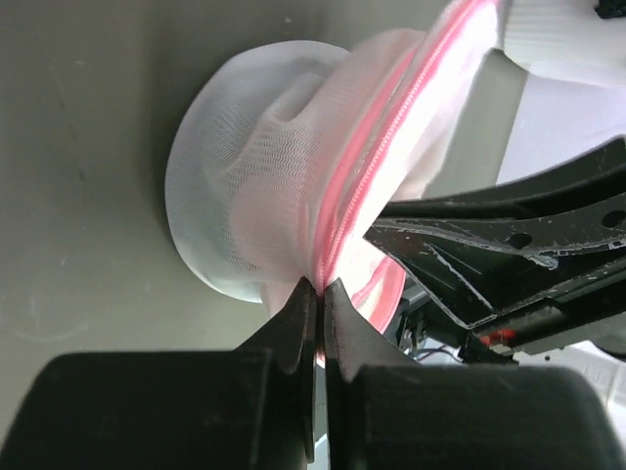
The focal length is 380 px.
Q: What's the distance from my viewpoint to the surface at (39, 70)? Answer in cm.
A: Depth: 13.2 cm.
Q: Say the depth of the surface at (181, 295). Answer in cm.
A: It's 21.4 cm away.
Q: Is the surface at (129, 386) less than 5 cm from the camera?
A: yes
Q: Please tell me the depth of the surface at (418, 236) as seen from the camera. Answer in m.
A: Maybe 0.193 m.
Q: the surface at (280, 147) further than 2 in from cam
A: yes
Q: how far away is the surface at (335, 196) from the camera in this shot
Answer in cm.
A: Depth: 12.8 cm.
